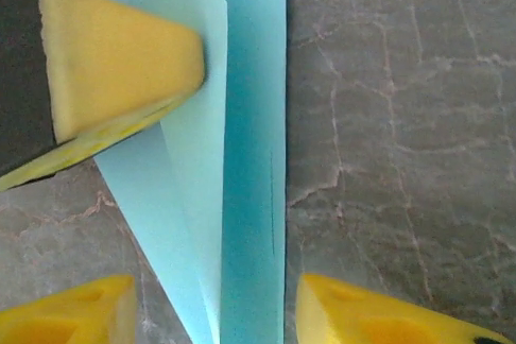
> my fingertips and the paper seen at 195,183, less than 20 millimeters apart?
no
